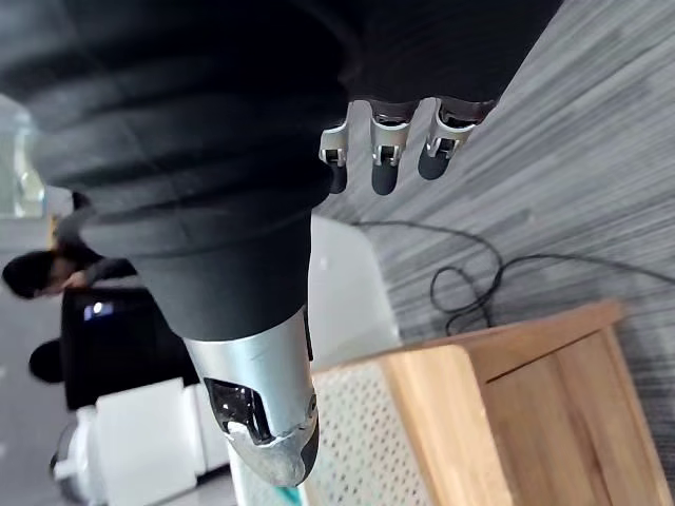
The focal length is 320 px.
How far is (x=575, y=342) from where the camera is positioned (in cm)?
38.7

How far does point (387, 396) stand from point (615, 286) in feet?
1.545

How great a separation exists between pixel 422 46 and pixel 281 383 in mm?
73

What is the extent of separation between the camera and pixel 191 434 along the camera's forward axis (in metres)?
0.633

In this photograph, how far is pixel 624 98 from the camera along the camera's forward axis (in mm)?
507

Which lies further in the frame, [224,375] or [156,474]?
[156,474]

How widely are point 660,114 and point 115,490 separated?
3.536 feet

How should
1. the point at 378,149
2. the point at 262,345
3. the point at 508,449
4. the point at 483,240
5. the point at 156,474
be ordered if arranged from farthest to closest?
the point at 483,240 → the point at 156,474 → the point at 508,449 → the point at 378,149 → the point at 262,345

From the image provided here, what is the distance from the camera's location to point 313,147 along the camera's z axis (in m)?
0.055

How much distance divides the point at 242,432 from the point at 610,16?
789 millimetres

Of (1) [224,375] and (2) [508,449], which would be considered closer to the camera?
(1) [224,375]

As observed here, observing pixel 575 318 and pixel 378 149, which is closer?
pixel 378 149

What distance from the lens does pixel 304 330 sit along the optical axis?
0.070m

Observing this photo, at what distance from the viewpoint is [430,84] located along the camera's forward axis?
7.5cm

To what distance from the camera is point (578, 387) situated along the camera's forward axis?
0.359 metres

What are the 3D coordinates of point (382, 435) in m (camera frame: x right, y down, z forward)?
(0.053, 0.174, 0.322)

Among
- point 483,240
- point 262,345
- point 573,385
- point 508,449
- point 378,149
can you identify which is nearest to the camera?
point 262,345

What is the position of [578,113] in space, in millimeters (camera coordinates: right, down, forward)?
(443, -268, 565)

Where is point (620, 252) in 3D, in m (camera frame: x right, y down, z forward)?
(0.484, -0.019, 0.528)

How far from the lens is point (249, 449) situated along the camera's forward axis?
0.073m

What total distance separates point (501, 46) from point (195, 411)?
748 mm

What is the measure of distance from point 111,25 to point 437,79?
0.064 m

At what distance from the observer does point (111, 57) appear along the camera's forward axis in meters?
0.036
